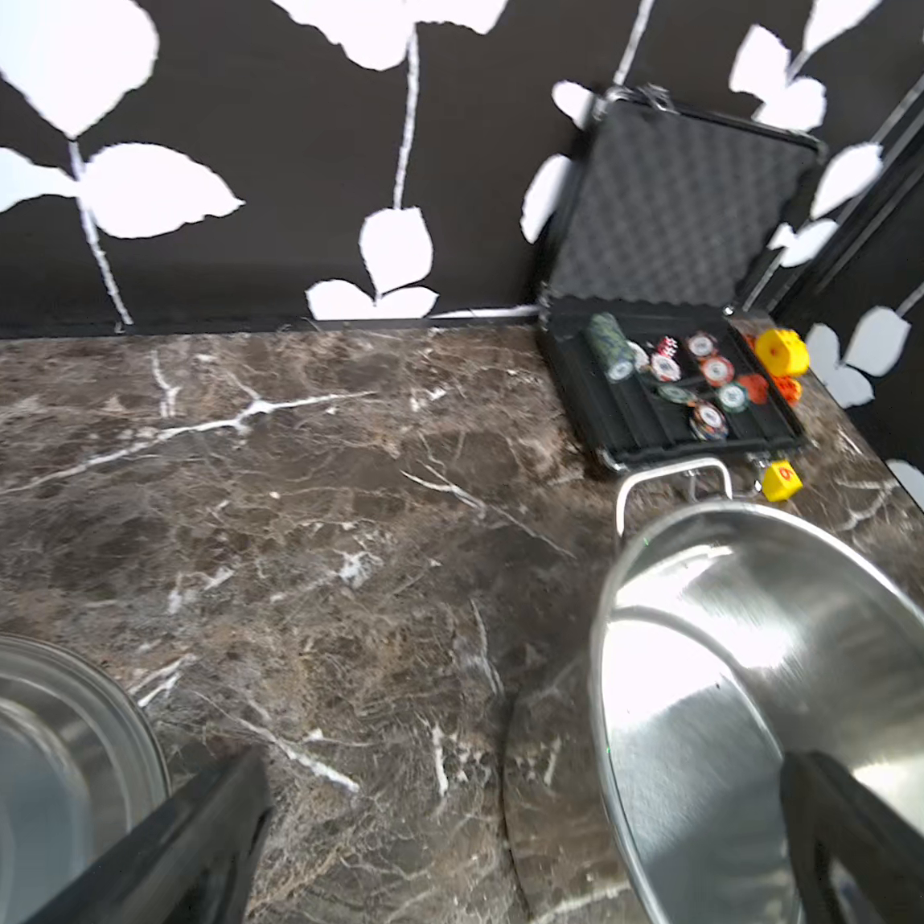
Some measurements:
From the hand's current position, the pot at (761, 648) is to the right.
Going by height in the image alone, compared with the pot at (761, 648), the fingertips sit lower.
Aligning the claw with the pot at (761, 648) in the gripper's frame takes 19.1 centimetres right and 22.5 centimetres down.
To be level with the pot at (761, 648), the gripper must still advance 25.9 centimetres.
